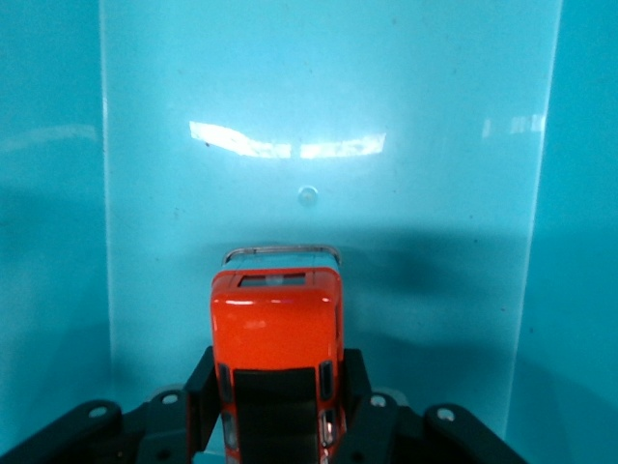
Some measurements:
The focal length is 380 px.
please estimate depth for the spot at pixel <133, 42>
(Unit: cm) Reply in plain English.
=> The spot at pixel <133, 42> has a depth from the camera of 18.4 cm.
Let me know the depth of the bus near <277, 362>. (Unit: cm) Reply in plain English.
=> The depth of the bus near <277, 362> is 12.8 cm.
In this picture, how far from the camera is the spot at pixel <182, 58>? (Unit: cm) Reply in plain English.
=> The spot at pixel <182, 58> is at a depth of 18.4 cm.
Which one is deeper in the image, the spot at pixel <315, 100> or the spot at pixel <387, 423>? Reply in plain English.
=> Of the spot at pixel <387, 423> and the spot at pixel <315, 100>, the more distant from the viewpoint is the spot at pixel <315, 100>.
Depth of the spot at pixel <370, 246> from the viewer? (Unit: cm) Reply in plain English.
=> The range from the camera to the spot at pixel <370, 246> is 18.6 cm.
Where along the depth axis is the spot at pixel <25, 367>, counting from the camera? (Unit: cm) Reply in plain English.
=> Looking through the camera, the spot at pixel <25, 367> is about 15.8 cm away.
